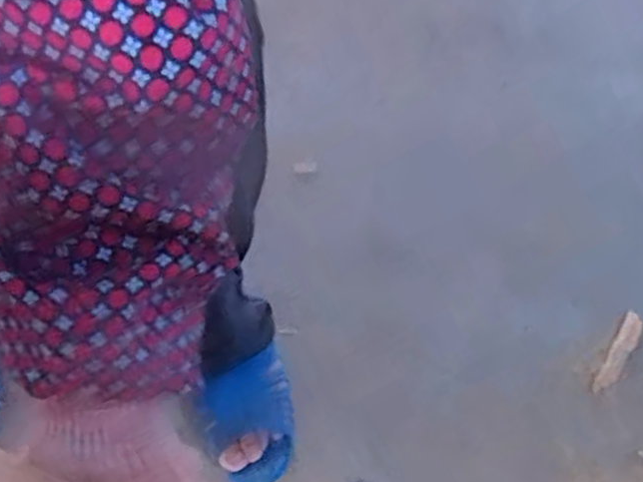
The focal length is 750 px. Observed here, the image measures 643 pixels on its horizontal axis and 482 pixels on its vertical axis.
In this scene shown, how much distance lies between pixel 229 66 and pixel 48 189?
0.090 metres

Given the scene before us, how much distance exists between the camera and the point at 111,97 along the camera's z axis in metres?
0.289

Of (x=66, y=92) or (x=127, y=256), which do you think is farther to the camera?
(x=127, y=256)

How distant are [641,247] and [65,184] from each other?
72.6 centimetres

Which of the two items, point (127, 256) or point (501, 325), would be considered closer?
point (127, 256)

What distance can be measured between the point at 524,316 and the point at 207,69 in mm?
552

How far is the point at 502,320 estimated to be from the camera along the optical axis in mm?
776

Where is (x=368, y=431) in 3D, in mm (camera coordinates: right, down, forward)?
(41, 171, 663)

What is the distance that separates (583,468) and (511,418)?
0.239 ft

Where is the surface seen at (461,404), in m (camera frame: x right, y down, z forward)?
(0.129, 0.153, 0.699)

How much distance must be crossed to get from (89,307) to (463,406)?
47.3cm

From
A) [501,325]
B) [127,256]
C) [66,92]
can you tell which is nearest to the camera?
[66,92]

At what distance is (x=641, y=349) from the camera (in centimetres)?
73.4

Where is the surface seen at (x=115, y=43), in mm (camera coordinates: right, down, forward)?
(-76, -72, 279)

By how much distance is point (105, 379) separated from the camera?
30.8 cm

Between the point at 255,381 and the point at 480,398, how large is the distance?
0.693ft

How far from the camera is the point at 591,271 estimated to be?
0.833 meters

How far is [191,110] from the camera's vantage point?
0.305m

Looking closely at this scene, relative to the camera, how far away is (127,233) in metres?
0.328

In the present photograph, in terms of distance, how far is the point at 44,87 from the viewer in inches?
11.27

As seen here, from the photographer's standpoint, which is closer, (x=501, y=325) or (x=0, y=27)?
(x=0, y=27)

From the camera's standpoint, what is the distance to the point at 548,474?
643 millimetres

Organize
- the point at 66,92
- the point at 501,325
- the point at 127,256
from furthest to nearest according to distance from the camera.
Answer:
the point at 501,325 → the point at 127,256 → the point at 66,92
